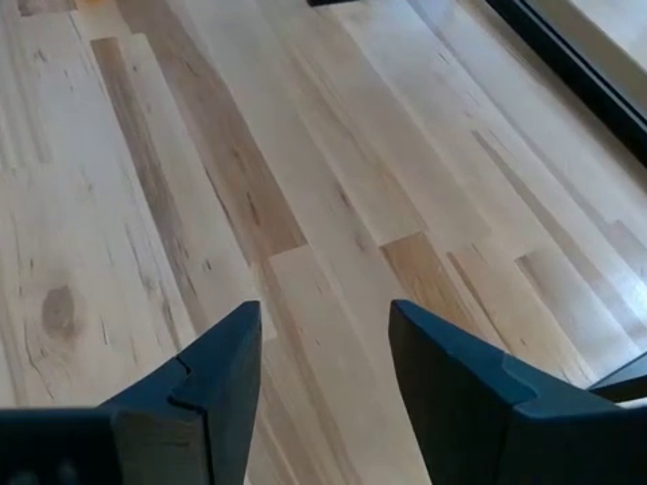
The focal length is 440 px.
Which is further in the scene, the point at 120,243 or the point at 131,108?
the point at 131,108

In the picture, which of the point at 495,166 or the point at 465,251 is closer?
the point at 465,251

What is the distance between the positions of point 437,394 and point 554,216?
0.318 metres

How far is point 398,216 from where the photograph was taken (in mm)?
319

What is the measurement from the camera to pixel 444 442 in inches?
3.13

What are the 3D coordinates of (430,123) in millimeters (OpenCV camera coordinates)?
(89, -100, 373)

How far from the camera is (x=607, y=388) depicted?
0.269 metres

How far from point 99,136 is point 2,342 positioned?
0.490 ft

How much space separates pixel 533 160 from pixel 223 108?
259mm

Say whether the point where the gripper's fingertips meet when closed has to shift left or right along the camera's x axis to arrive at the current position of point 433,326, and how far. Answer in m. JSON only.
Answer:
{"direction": "right", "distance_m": 0.019}

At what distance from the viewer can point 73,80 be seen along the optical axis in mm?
313

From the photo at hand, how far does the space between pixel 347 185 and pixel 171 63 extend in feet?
0.571

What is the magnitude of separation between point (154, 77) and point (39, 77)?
0.082 meters

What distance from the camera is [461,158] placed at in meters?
0.361

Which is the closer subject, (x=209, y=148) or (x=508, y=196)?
(x=209, y=148)

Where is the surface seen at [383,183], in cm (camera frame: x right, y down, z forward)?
(4.4, -4.4, 33.0)

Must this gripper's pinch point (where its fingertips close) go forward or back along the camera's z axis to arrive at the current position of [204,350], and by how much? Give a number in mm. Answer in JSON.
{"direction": "back", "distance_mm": 35}

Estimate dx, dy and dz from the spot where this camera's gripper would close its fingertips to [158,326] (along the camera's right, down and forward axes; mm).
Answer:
(-97, 29, 133)

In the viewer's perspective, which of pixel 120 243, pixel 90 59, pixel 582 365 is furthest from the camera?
pixel 90 59

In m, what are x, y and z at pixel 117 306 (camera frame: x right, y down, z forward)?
(-0.118, 0.037, 0.242)

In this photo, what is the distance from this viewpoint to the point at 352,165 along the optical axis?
1.090 ft

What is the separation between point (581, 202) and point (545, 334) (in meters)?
0.131

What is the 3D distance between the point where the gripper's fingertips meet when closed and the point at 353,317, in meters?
0.166

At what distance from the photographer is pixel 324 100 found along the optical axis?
1.180ft

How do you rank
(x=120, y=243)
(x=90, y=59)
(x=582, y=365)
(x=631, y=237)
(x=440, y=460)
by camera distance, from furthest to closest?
(x=631, y=237) → (x=90, y=59) → (x=582, y=365) → (x=120, y=243) → (x=440, y=460)

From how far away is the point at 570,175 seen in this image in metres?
0.379

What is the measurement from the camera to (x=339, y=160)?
1.086ft
